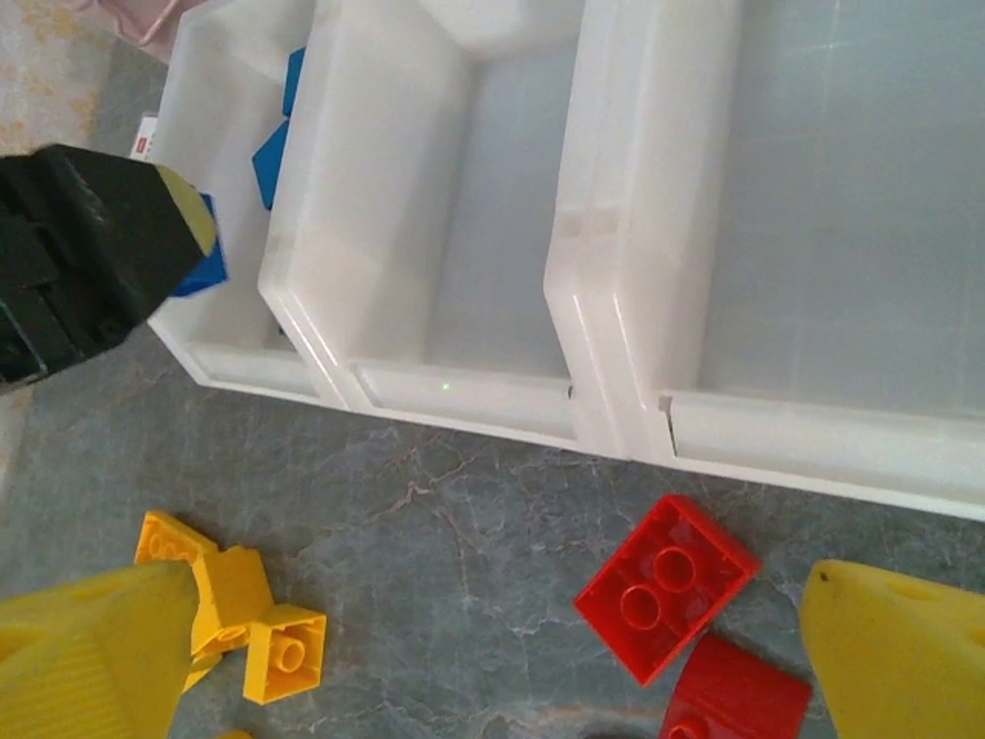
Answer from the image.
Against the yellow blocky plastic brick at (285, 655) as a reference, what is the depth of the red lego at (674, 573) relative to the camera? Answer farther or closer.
closer
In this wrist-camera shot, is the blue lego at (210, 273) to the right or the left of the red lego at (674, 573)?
left
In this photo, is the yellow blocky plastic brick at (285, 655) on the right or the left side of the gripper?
left
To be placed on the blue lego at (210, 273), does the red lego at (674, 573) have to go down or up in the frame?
up
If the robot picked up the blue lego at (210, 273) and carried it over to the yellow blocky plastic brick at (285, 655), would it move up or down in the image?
down
